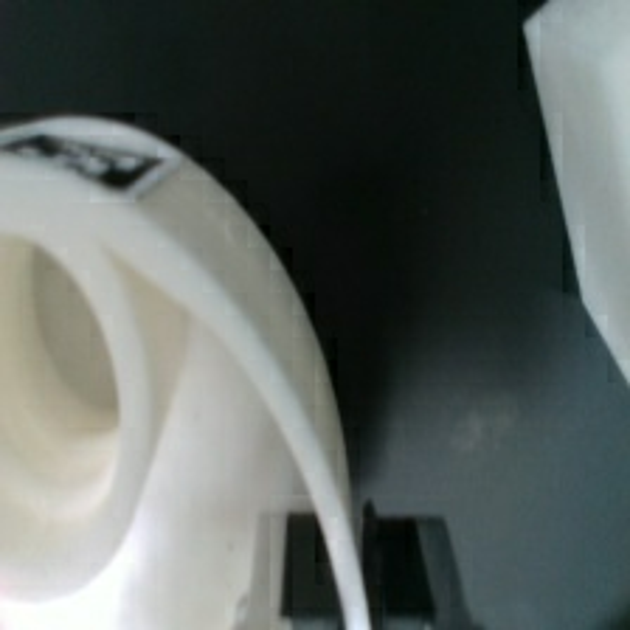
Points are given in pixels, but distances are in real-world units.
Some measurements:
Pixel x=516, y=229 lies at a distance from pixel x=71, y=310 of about 83 mm.
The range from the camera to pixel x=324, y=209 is 86 mm.
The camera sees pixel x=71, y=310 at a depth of 75 mm.
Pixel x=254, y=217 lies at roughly 85 mm from the camera.
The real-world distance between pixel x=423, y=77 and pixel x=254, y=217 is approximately 35 mm.
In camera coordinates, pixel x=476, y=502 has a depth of 98 mm.
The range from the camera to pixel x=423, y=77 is 83 mm.
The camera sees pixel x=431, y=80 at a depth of 84 mm.
